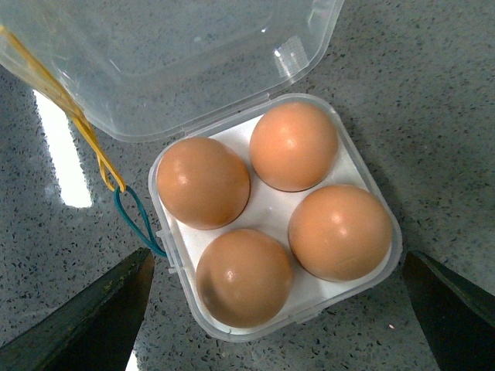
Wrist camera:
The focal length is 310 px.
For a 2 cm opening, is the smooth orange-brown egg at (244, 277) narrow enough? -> no
